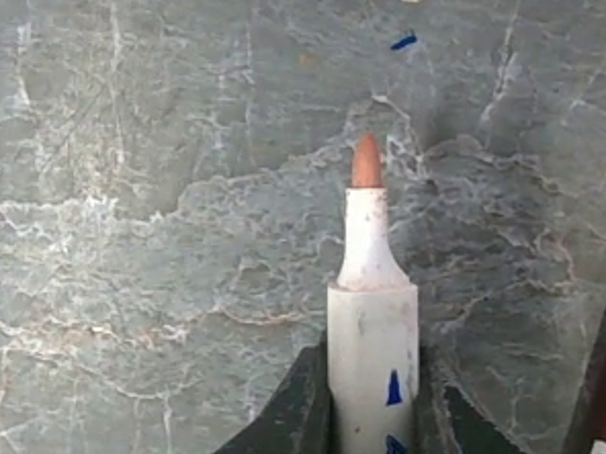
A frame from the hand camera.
Q1. What is the distance between point <406, 242> and point <37, 129>, measured point to point, in centimetres?
A1. Looks like 6.4 cm.

Q2. depth from camera for point <37, 129>
[centimetres]
A2. Its depth is about 15.2 cm.

Q3. How far is it from point <285, 266> over to point <119, 356>, in centimetres?
A3. Just about 3.4 cm.

